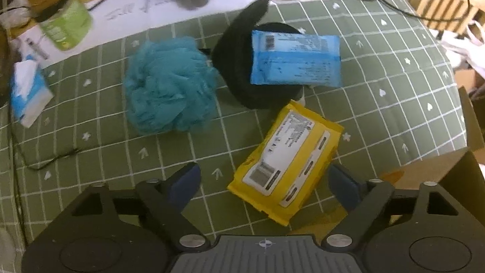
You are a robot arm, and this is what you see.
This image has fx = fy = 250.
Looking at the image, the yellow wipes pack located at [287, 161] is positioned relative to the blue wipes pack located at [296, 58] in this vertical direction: down.
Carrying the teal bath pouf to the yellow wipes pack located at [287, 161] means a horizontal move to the right in the frame.
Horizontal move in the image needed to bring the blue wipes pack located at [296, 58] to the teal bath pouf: left.
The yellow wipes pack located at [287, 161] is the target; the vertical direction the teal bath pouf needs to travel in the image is down.
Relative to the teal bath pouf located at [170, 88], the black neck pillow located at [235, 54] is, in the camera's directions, 3 in right, 2 in up and 1 in forward.
